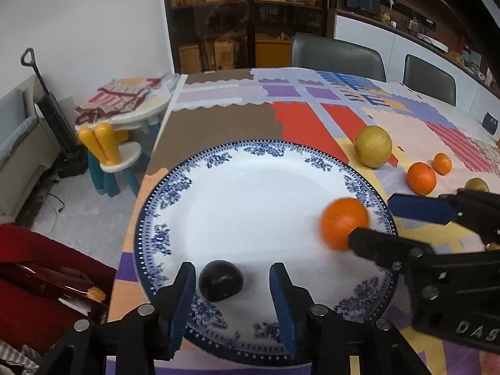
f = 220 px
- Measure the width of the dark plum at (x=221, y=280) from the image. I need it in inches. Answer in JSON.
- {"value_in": 1.1}
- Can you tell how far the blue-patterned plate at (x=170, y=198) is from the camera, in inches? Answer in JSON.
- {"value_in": 7.6}
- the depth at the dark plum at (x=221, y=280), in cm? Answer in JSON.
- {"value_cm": 12.6}
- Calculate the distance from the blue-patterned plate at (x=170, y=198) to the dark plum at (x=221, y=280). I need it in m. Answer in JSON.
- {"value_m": 0.098}
